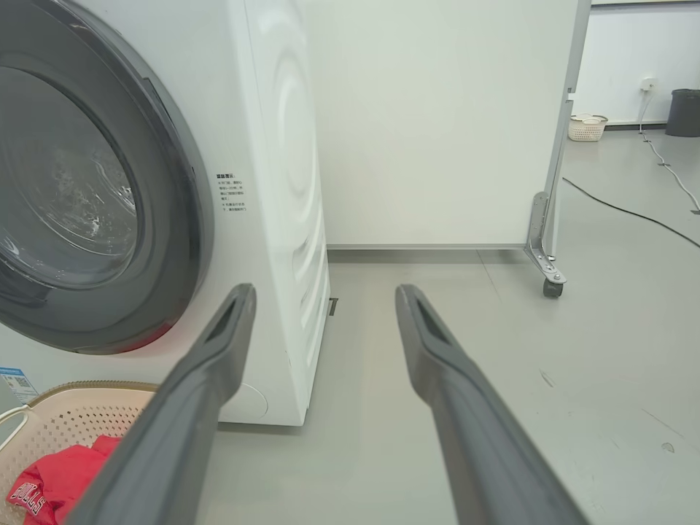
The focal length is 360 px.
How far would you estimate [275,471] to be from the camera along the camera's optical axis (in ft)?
1.798

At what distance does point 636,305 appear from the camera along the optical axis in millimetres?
912

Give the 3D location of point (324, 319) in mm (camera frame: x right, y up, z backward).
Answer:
(-68, -146, -908)

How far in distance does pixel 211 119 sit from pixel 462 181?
2.538 ft

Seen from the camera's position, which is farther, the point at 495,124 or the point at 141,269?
the point at 495,124

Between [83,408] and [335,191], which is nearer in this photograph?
[83,408]

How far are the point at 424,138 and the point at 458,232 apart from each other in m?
0.284

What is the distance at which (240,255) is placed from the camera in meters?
0.449

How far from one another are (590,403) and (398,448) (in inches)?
14.04

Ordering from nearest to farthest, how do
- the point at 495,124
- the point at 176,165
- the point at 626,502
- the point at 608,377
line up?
the point at 176,165
the point at 626,502
the point at 608,377
the point at 495,124

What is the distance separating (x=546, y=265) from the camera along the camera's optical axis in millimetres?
1011

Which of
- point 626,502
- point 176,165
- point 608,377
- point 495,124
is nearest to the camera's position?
point 176,165

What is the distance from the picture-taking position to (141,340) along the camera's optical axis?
466 millimetres

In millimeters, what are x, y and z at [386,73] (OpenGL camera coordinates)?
(81, 448, -894)

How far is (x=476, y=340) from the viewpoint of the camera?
2.714ft

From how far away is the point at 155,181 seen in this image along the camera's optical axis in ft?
1.245

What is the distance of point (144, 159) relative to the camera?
372 mm

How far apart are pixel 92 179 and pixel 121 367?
30.5 centimetres

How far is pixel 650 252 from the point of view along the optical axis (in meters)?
1.150

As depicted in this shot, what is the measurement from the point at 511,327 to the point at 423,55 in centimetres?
66.0

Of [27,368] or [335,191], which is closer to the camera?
[27,368]

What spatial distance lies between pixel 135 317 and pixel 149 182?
0.189m

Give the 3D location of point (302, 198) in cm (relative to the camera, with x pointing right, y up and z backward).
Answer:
(-9.0, 11.7, -66.1)
